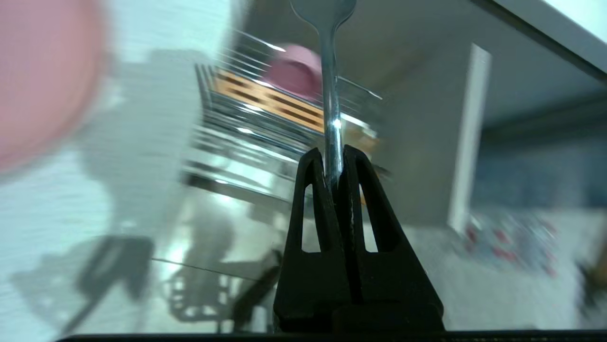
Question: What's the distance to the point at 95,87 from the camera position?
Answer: 0.22 m.

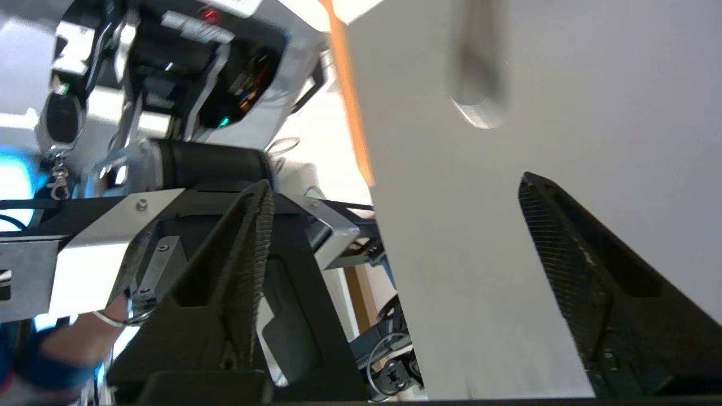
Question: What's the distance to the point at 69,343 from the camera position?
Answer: 1.22 m.

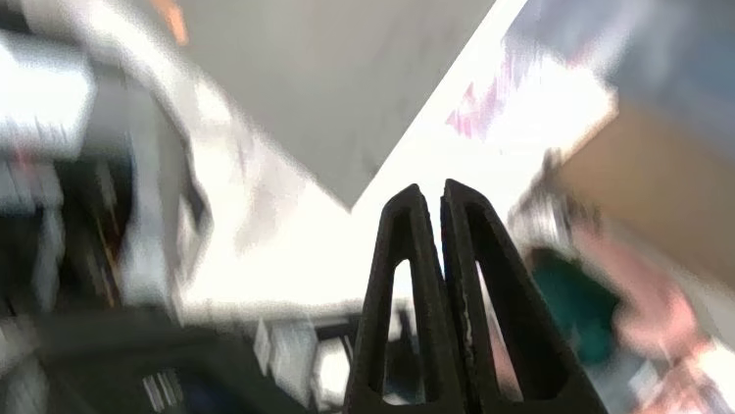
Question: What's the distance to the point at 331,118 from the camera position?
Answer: 0.30 m.

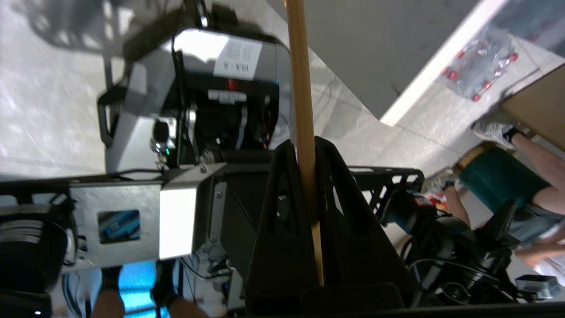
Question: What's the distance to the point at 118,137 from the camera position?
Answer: 0.74 m.

